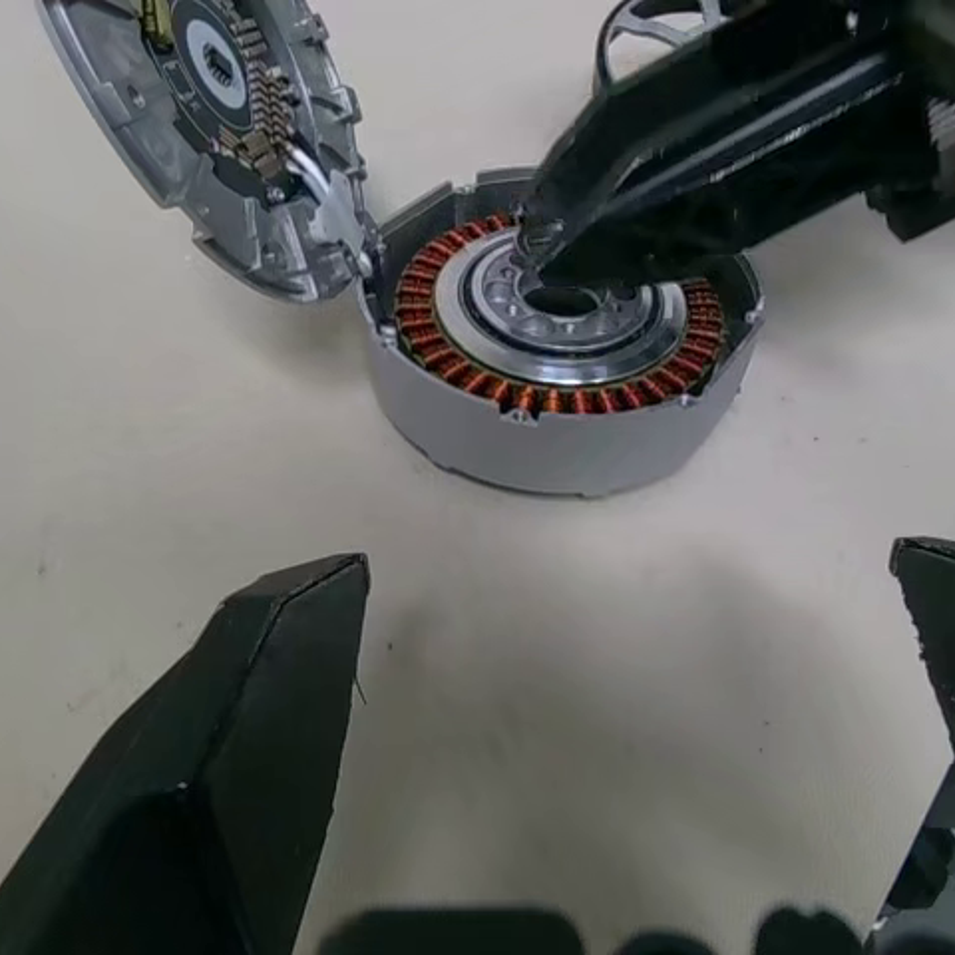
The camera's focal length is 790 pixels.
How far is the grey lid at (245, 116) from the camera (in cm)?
14.5
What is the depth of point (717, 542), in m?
0.165
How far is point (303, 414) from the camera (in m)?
0.173
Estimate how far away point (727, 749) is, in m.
0.139
